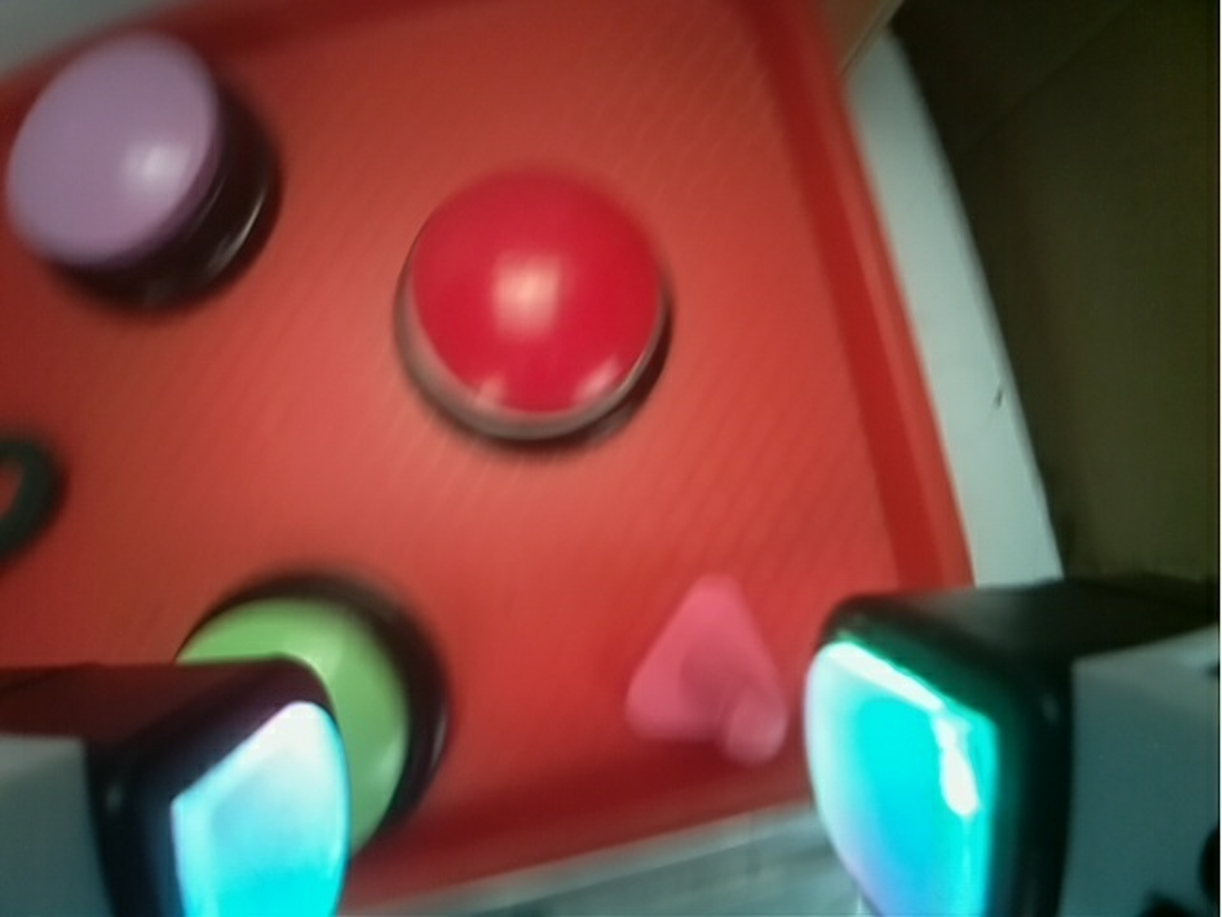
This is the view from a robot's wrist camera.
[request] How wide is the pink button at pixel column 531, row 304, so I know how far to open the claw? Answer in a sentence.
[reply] The width across the pink button at pixel column 531, row 304 works out to 78mm.
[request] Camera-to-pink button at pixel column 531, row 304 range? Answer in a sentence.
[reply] The z-distance from the camera to the pink button at pixel column 531, row 304 is 173mm.
